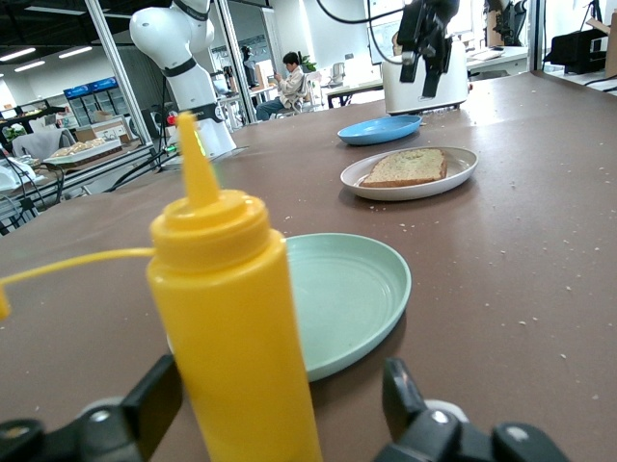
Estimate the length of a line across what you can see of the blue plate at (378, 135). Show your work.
Physical size ≈ 17.9 cm
Edge pixels: (341, 138), (421, 121)
Size in the image = √((421 - 341)² + (138 - 121)²) = 82 px
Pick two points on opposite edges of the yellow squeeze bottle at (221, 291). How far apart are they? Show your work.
Physical size ≈ 4.0 cm
Edge pixels: (157, 303), (290, 280)
Size in the image = √((290 - 157)² + (303 - 280)²) = 135 px
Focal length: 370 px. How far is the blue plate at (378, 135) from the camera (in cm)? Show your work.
Depth = focal length · physical size / size in the image = 370 · 17.9 / 82 = 80.8 cm
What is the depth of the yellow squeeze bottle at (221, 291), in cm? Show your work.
Depth = focal length · physical size / size in the image = 370 · 4.0 / 135 = 11.0 cm
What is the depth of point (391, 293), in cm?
29.4
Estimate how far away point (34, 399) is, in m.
0.29
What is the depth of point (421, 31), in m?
0.61
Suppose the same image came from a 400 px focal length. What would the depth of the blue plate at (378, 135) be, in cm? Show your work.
Depth = focal length · physical size / size in the image = 400 · 17.9 / 82 = 87.3 cm
